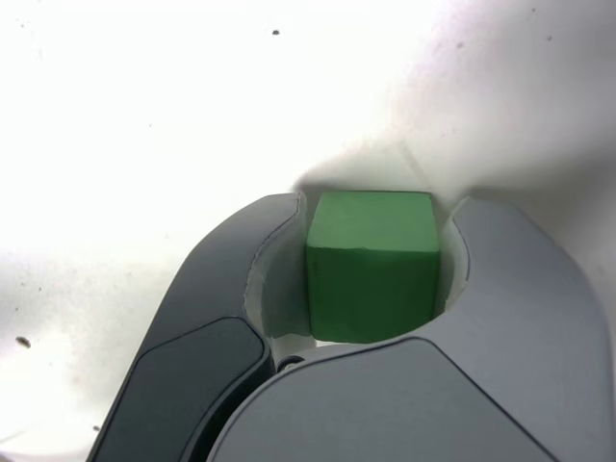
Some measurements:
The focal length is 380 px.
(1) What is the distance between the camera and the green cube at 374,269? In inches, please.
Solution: 4.4
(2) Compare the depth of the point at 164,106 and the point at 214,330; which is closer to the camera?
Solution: point at 214,330
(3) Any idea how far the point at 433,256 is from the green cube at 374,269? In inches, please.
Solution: 0.7
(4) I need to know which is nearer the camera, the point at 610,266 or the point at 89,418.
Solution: point at 610,266
